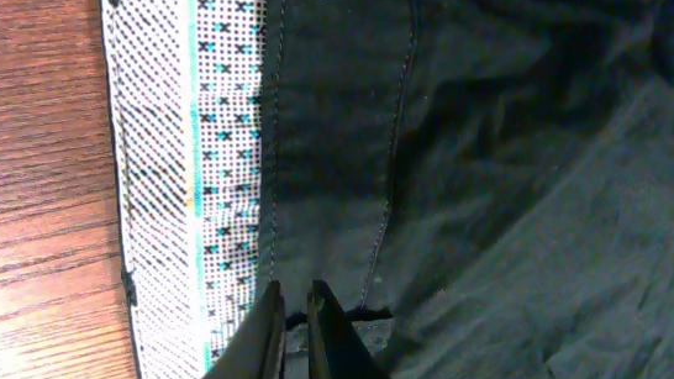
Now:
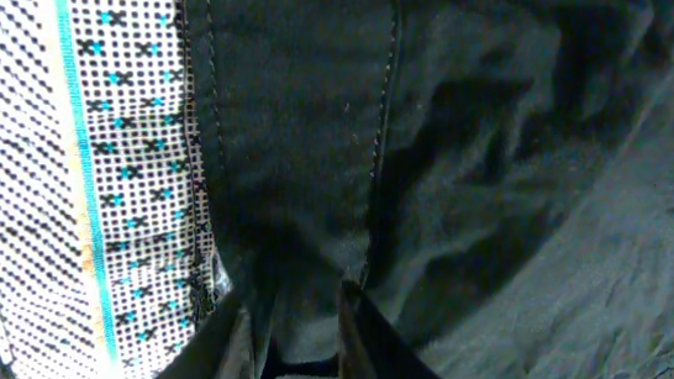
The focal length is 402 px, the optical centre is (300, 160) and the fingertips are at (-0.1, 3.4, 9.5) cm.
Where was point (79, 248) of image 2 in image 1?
[185, 189]
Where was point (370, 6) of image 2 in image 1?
[395, 21]
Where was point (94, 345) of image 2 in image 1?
[188, 265]
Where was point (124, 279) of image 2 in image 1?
[212, 217]
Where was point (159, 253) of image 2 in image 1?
[239, 199]
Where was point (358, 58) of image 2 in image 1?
[383, 58]
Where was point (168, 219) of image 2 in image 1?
[247, 173]
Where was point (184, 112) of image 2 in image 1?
[262, 96]
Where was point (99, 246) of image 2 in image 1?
[198, 189]
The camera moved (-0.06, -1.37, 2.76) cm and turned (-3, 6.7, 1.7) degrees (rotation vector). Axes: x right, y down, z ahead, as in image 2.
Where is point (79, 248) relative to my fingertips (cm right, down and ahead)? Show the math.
In image 1: (185, 189)
Lens distortion: small
With the camera's turn undone = (185, 189) rotated by (3, -6.7, -1.7) degrees = (133, 173)
Shift in y = 173 - 248 = -75 px
Pixels from centre = 173 - 160 = 13 px
Depth = (focal length * move down - pixels from centre * move ahead) / shift = (402 * (-1.37) - 13 * 2.76) / (-75) = (-550.74 - 35.88) / (-75) = -586.62 / (-75) = 7.8 cm
Right of the camera = (x - centre x) * depth / focal length = (79 - 300) * 7.8 / 402 = -4.3 cm
Down from the camera = (y - centre y) * depth / focal length = (248 - 160) * 7.8 / 402 = 1.7 cm
Offset = (right, down, depth) - fingertips = (-4.3, 1.7, 7.8) - (-0.1, 3.4, 9.5) = (-4.2, -1.7, -1.7) cm
Is that point where the fingertips would close? no
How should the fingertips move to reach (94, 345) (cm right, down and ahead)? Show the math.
In image 1: (188, 265)
Lens distortion: small
With the camera's turn undone = (188, 265) rotated by (3, -6.7, -1.7) degrees = (140, 251)
Shift in y = 251 - 345 = -94 px
Pixels from centre = 251 - 160 = 91 px
Depth = (focal length * move down - pixels from centre * move ahead) / shift = (402 * (-1.37) - 91 * 2.76) / (-94) = (-550.74 - 251.16) / (-94) = -801.9 / (-94) = 8.5 cm
Right of the camera = (x - centre x) * depth / focal length = (94 - 300) * 8.5 / 402 = -4.4 cm
Down from the camera = (y - centre y) * depth / focal length = (345 - 160) * 8.5 / 402 = 3.9 cm
Offset = (right, down, depth) - fingertips = (-4.4, 3.9, 8.5) - (-0.1, 3.4, 9.5) = (-4.3, 0.5, -1.0) cm
Is that point where the fingertips would close? maybe
